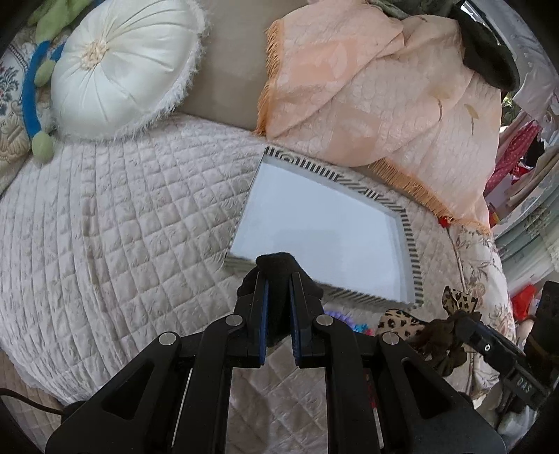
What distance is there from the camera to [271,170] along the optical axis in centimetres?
38.4

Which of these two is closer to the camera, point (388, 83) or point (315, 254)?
point (315, 254)

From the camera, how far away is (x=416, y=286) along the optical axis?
1.044ft

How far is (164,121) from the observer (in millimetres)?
389

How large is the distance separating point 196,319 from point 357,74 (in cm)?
51.3

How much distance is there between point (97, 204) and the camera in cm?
23.9

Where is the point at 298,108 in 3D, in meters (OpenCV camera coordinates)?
(0.045, -0.245, 0.389)

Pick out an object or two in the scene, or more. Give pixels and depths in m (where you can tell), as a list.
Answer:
- quilted cream bedspread (122, 216): 0.248 m
- black scrunchie (277, 264): 0.118 m
- peach fringed throw (385, 87): 0.348 m
- round white cushion (119, 70)

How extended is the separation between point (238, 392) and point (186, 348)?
175 millimetres

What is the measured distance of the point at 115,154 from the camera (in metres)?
0.30

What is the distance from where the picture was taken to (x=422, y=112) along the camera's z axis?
13.74 inches

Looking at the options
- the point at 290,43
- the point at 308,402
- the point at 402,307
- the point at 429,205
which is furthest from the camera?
the point at 429,205

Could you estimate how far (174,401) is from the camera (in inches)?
1.84

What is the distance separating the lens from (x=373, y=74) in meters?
0.34

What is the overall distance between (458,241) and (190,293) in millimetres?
775

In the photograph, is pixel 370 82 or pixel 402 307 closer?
pixel 402 307

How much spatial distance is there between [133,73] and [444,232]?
2.955ft

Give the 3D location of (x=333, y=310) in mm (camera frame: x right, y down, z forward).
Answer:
(79, 113, 276)
